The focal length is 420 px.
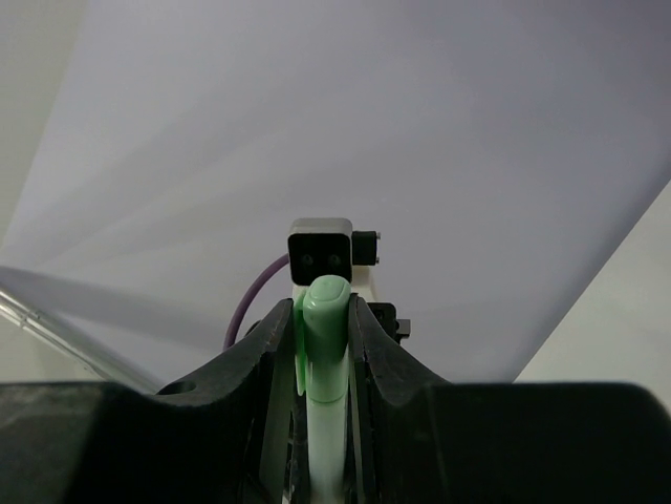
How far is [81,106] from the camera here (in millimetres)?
701

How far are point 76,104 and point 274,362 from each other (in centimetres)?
79.6

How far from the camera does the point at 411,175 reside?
0.63 meters

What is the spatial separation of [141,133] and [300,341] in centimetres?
67.6

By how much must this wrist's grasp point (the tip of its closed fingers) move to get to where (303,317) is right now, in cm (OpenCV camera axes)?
(-0.6, 0.1, -1.2)

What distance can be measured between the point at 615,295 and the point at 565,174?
185mm

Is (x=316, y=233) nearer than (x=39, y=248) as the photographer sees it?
Yes

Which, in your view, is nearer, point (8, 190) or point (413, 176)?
point (413, 176)

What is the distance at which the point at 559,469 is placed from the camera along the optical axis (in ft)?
0.10

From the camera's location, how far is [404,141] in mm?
624

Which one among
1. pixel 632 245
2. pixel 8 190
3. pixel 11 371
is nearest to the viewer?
pixel 632 245

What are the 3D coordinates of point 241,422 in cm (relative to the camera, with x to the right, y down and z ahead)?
(-1.6, 2.8, 6.9)

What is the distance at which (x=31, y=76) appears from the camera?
0.71 m

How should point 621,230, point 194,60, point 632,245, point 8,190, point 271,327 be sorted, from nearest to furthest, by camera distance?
point 271,327 < point 632,245 < point 621,230 < point 194,60 < point 8,190

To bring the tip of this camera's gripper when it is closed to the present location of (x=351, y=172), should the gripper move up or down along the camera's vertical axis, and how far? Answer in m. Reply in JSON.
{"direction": "up", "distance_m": 0.148}

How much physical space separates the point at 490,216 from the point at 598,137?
180 millimetres

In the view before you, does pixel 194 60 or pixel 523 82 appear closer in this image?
pixel 523 82

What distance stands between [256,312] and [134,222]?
0.27 metres

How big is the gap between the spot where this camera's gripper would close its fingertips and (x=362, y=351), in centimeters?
5.3

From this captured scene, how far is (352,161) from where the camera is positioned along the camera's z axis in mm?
644

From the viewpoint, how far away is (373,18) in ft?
1.95

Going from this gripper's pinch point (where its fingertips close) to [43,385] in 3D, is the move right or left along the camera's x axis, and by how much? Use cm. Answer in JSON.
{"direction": "left", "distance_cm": 2.0}

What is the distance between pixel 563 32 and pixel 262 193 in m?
0.49

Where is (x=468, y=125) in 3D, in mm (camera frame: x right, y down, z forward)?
(191, -189, 603)

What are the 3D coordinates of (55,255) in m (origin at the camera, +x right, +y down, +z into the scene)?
(-0.534, 0.001, 0.775)

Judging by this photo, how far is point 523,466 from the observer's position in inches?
1.18

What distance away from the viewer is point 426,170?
2.060 feet
